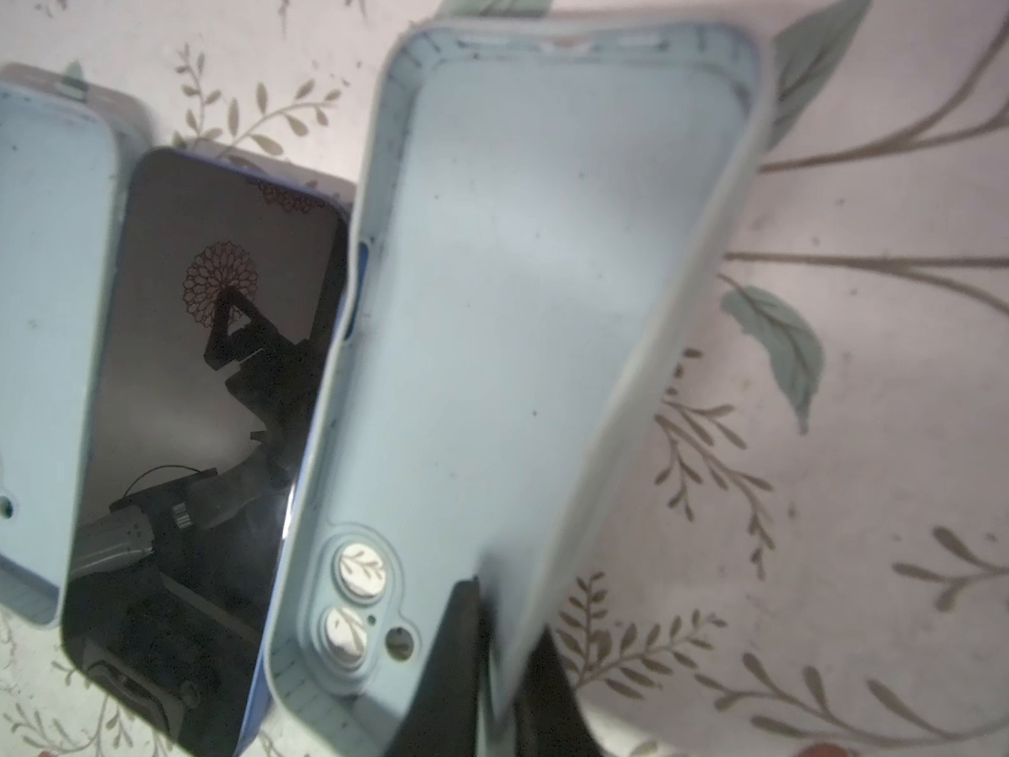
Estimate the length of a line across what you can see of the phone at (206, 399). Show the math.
Actual size ≈ 15.3 cm
Edge pixels: (147, 720), (249, 172)
Size in pixels = sqrt((249 - 147)^2 + (720 - 172)^2) = 557 px
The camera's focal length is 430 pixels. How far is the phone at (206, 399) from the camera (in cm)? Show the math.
Distance = focal length * actual size / size in pixels = 430 * 15.3 / 557 = 11.8 cm
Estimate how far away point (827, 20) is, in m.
0.07
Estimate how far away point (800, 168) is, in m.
0.08
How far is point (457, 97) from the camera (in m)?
0.09
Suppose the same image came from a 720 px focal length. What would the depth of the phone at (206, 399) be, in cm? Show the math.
Distance = focal length * actual size / size in pixels = 720 * 15.3 / 557 = 19.8 cm
